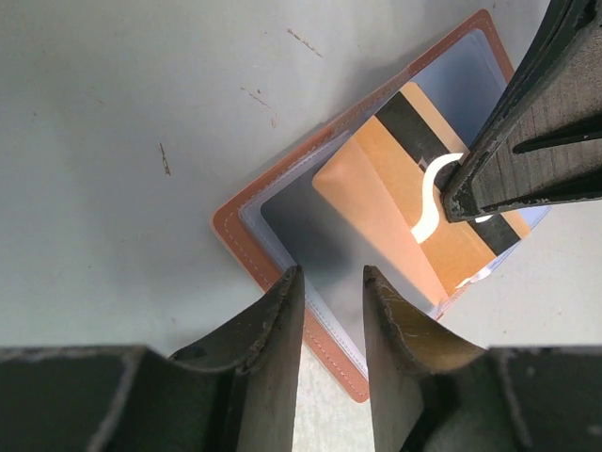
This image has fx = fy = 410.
Depth to the surface at x=384, y=286, please. -> Roughly 11.8 centimetres.
Say how far the surface at x=337, y=157 is from the surface at x=300, y=392. -> Roughly 9.6 centimetres.
What's the distance from my viewpoint to the surface at x=300, y=392? -> Roughly 16.5 centimetres.
How far is the surface at x=337, y=157 from me, looking through this camera? -> Roughly 14.8 centimetres.
What is the distance between the surface at x=22, y=114 and the surface at x=363, y=185, measured point to point? -> Roughly 11.0 centimetres.
For the log: distance between the surface at x=201, y=98 and the surface at x=198, y=148? -> Roughly 1.7 centimetres.
What is the distance between the camera and the surface at x=22, y=114? -> Roughly 12.3 centimetres.
